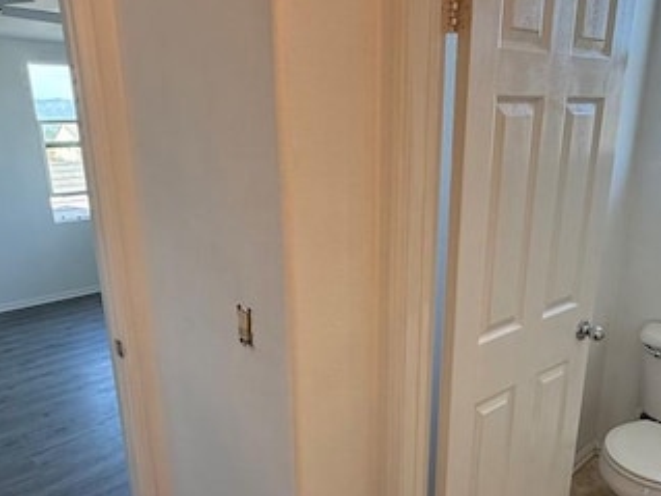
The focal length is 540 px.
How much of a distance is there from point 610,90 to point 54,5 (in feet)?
11.7

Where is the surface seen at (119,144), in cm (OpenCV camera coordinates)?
(-59, -28, 153)

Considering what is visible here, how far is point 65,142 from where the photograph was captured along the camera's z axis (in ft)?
17.3

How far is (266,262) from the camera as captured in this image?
1135 millimetres

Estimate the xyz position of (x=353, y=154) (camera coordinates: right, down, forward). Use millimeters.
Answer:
(45, -190, 1173)

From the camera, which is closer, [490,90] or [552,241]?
[490,90]

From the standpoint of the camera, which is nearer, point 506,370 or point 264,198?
point 264,198

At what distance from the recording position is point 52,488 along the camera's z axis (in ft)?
7.70

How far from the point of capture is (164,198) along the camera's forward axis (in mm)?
1431

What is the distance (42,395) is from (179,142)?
2.67 m

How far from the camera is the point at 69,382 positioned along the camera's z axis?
135 inches

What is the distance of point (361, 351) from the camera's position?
129 centimetres

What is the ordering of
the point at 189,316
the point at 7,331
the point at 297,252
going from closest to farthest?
the point at 297,252 < the point at 189,316 < the point at 7,331

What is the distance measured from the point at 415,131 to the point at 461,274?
351 millimetres

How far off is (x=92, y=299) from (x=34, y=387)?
1989mm

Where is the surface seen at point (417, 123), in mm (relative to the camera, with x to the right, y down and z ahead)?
(177, -250, 1164)

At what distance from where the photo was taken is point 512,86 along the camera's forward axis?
130 centimetres

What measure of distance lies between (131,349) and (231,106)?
0.89 meters

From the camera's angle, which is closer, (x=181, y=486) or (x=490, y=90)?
(x=490, y=90)

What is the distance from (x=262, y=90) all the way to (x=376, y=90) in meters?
0.26

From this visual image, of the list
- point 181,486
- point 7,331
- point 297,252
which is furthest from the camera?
point 7,331

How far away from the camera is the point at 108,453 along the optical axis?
103 inches

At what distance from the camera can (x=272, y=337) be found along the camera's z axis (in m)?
1.17
